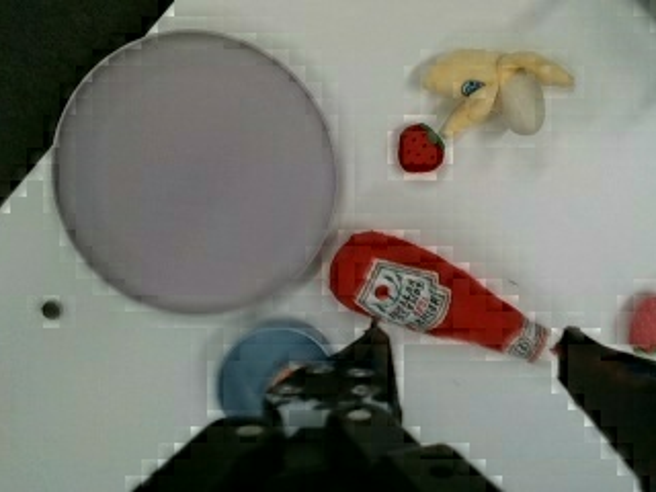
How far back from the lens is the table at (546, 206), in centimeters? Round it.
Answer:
Maybe 57 cm.
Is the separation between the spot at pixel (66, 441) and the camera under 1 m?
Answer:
Yes
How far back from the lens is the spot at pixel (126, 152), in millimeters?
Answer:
It's about 546 mm away.
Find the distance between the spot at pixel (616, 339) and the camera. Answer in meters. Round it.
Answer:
0.57 m.
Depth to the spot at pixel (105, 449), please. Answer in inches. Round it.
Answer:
It's about 22 in away.
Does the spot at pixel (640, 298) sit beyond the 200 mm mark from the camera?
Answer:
Yes
